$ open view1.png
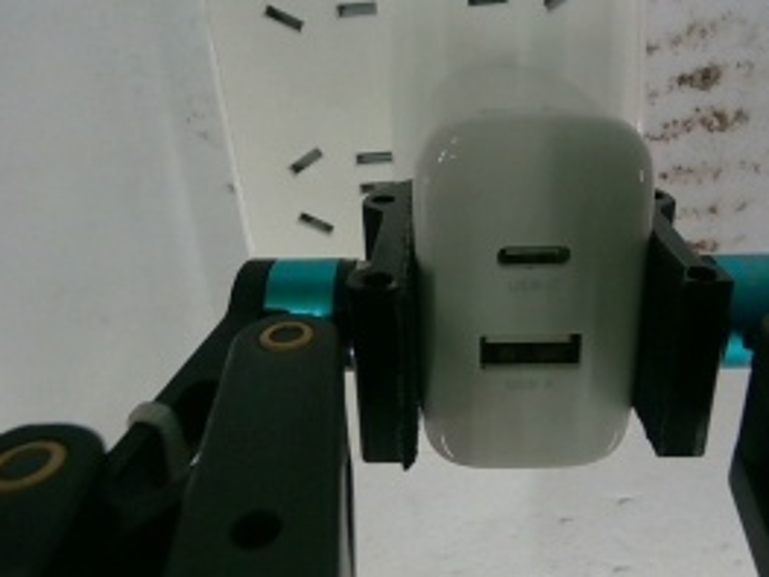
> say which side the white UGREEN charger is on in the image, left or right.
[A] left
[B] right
[B]
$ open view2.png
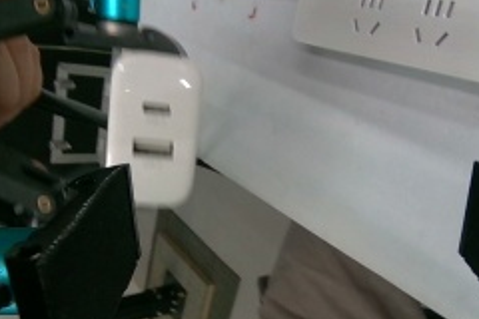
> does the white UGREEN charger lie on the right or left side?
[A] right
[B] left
[B]
